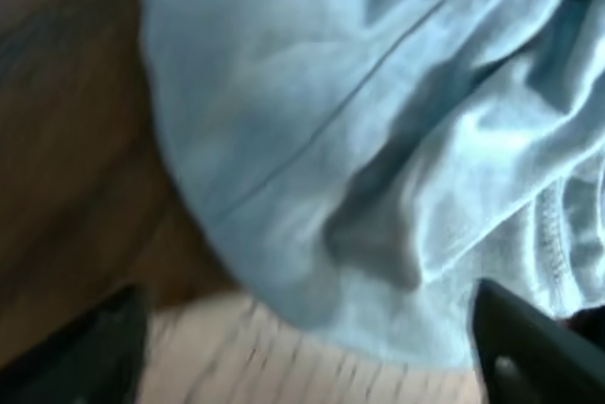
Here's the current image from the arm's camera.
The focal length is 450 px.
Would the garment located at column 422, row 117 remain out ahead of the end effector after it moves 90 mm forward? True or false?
false
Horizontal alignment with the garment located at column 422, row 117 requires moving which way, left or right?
Right, no doubt.
